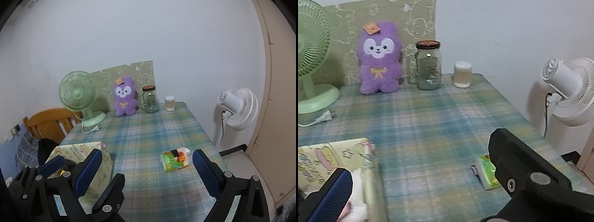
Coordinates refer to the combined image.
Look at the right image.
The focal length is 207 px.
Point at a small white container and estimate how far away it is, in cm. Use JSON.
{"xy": [462, 75], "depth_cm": 62.6}
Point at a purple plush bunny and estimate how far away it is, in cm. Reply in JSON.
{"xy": [379, 59], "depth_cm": 57.0}
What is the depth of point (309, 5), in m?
0.379
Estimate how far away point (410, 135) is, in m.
0.437
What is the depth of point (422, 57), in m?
0.582
